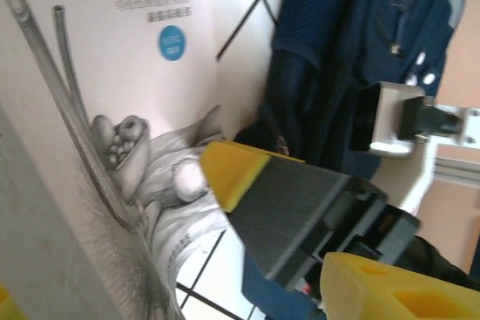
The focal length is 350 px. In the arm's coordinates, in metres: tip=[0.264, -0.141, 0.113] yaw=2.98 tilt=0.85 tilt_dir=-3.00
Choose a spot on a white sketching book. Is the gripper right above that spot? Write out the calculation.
White sketching book: at (123, 105)
Where the gripper would land: (45, 181)
Error right in the image ≈ 0.044 m
Error up in the image ≈ 0.031 m
Image right, in the arm's axes = (cos(yaw), sin(yaw)) = (cos(2.98), sin(2.98)) = (-0.987, 0.161)
Image up, in the arm's axes = (-sin(yaw), cos(yaw)) = (-0.161, -0.987)
Move = error right × image right + error up × image up = 0.044 × (-0.987, 0.161) + 0.031 × (-0.161, -0.987) = (-0.048, -0.024) m
New position = tip + move = (0.264, -0.141) + (-0.048, -0.024) = (0.216, -0.165) m
Distance to move = √((-0.048)² + (-0.024)²) = 0.054 m
Lined up (within 0.02 m)? 0.054 ≥ 0.02, so no
